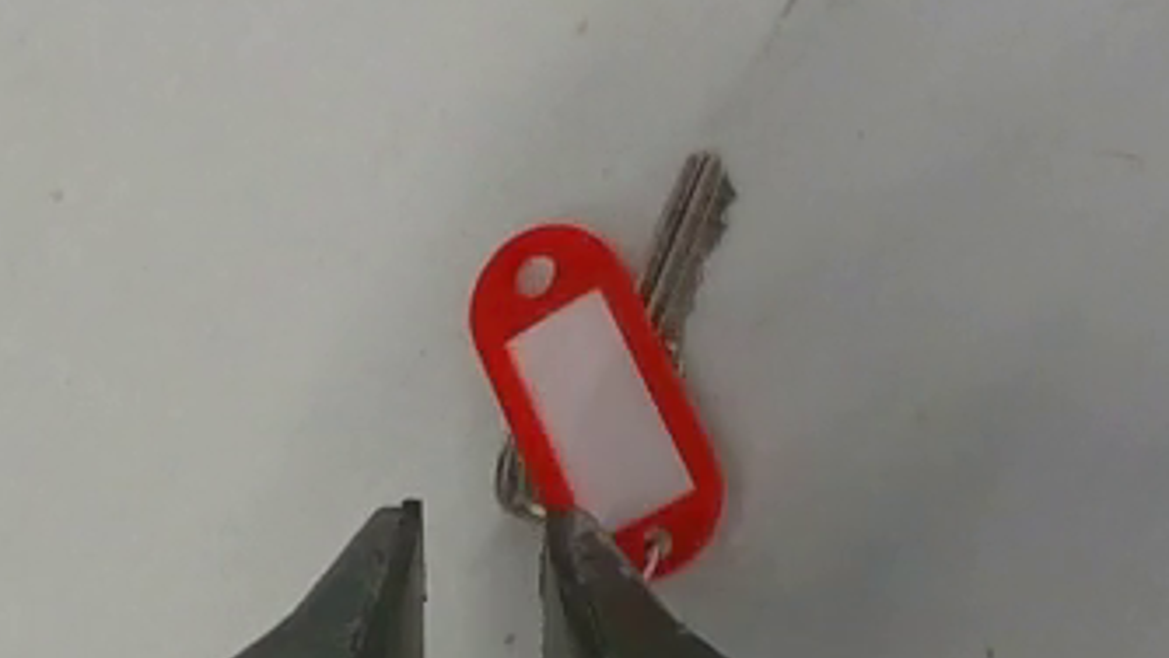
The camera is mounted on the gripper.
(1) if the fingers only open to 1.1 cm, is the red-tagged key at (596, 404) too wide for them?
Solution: yep
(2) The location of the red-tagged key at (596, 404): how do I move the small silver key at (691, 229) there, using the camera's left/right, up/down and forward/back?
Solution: left 1.3 cm, down 2.3 cm and back 0.6 cm
